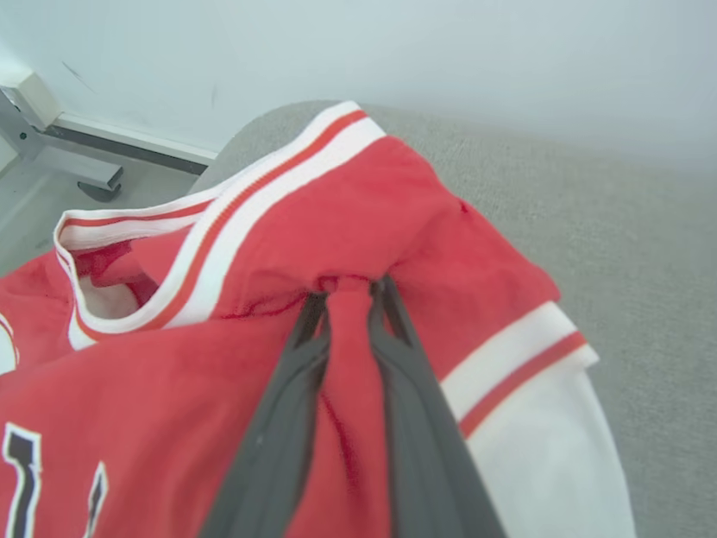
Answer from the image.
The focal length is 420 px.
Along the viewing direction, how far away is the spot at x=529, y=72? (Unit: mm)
398 millimetres or so.
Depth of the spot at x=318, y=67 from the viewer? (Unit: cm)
Close to 45.7 centimetres.
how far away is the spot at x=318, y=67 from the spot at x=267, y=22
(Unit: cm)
Around 6.9 centimetres, point to point.
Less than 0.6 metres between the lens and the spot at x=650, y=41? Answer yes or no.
Yes
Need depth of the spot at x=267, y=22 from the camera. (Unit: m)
It's 0.435 metres away.
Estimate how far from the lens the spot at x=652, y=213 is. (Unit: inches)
Somewhere near 12.1 inches.
